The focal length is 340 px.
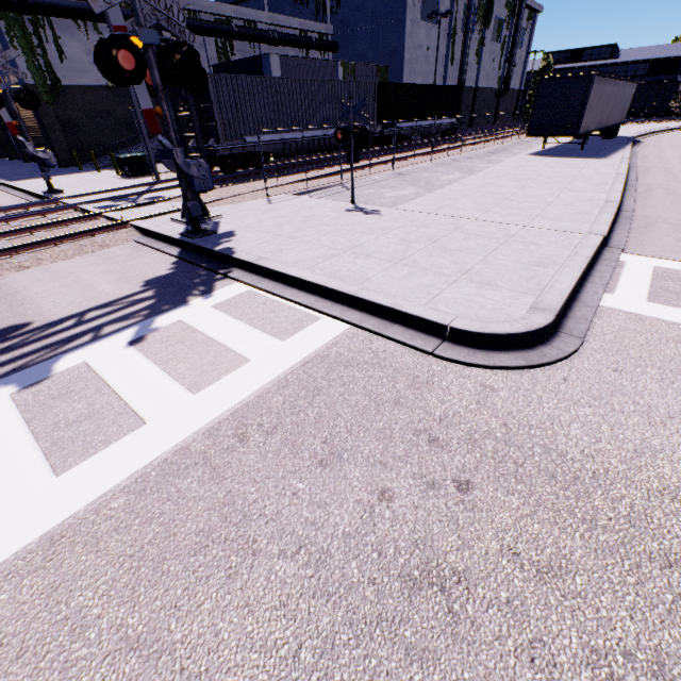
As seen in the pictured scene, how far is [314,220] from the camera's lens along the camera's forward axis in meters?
9.45

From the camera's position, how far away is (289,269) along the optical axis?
6.42 m

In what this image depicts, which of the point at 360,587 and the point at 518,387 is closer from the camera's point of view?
the point at 360,587

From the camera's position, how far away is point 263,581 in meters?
2.37

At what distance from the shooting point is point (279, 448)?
332cm

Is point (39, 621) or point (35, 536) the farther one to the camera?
point (35, 536)

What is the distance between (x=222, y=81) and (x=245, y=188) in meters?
5.52

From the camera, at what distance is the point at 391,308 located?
5.05 metres

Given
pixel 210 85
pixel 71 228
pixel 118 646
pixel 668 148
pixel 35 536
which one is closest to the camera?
pixel 118 646

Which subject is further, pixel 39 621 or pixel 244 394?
pixel 244 394

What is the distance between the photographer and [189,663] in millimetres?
2027

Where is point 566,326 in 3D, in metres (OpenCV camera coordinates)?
(3.19, -0.20, 4.80)

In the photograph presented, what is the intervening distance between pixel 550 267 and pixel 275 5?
53.8 metres

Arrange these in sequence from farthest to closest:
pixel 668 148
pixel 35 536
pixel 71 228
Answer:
1. pixel 668 148
2. pixel 71 228
3. pixel 35 536

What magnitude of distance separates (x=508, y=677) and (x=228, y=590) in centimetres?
178

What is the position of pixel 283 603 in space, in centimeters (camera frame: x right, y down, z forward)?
(-38, 174, 226)

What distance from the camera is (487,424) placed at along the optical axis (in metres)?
3.47

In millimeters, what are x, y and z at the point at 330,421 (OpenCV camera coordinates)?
(-106, 855, 3578)

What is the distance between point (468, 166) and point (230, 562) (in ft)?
70.3

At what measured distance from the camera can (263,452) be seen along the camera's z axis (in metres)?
3.28

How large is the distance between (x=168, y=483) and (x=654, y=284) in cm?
791

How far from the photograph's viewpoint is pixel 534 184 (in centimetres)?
1243

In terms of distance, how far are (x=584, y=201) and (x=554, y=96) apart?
13.1 metres
